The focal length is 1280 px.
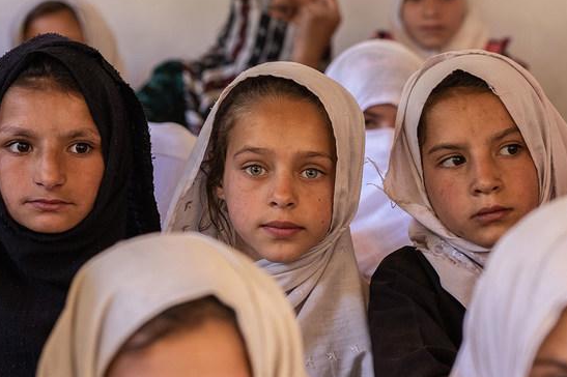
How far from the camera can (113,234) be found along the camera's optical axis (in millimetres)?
2935

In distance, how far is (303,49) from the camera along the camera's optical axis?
224 inches

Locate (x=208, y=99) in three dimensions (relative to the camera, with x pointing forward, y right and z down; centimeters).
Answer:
(560, -33, -39)

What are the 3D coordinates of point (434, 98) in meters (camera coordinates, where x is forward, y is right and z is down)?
(2.88, 0.34, -0.20)

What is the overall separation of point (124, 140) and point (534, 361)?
59.5 inches

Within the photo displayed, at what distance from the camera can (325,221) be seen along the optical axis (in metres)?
2.84

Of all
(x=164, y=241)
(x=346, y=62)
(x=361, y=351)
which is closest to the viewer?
(x=164, y=241)

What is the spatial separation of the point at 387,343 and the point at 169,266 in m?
0.90

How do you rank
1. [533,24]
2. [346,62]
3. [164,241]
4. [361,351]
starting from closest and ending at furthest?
[164,241] < [361,351] < [346,62] < [533,24]

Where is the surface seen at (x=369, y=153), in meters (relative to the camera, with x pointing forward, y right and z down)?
(4.17, 0.28, -0.11)

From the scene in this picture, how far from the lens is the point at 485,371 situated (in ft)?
5.68

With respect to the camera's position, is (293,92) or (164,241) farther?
(293,92)

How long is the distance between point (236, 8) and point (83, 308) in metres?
4.17

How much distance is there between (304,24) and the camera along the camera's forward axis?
18.6 ft

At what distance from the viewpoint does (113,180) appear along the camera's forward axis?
2916 mm

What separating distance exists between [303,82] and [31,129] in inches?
24.2

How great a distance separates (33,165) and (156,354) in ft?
4.07

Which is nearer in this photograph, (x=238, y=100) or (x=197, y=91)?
(x=238, y=100)

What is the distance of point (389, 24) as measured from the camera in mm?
6095

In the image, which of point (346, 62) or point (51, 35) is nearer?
point (51, 35)

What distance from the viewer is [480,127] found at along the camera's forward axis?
2789 mm

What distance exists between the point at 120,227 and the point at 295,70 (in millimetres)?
543

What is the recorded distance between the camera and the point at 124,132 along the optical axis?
9.75 ft
